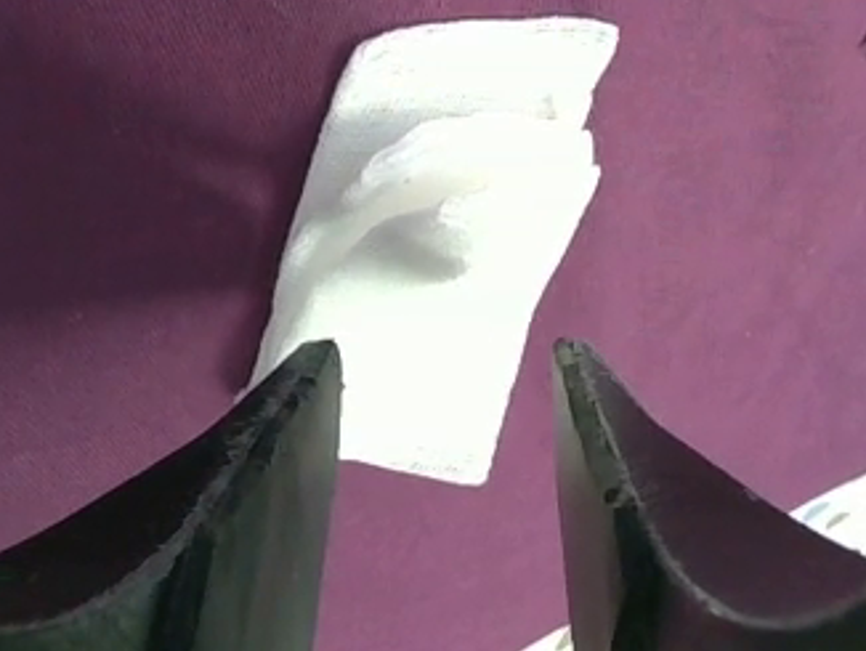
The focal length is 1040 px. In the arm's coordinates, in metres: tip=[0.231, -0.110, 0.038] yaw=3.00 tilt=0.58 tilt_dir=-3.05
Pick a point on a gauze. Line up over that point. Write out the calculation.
Gauze: pixel (436, 240)
Going straight down, the gripper lands at: (378, 261)
Gap right in the image ≈ 0.010 m
Gap up in the image ≈ 0.000 m
Image right, in the arm's axes = (cos(yaw), sin(yaw)) = (cos(3.00), sin(3.00)) = (-0.990, 0.141)
Image up, in the arm's axes = (-sin(yaw), cos(yaw)) = (-0.141, -0.990)
Move = gap right · image right + gap up · image up = 0.010 · (-0.990, 0.141) + 0.000 · (-0.141, -0.990) = (-0.010, 0.001) m
Goal = tip + move = (0.231, -0.110) + (-0.010, 0.001) = (0.221, -0.109) m
Distance to move = √((-0.010)² + 0.001²) = 0.010 m
Lined up before moving (within 0.02 m)? 0.010 < 0.02, so yes
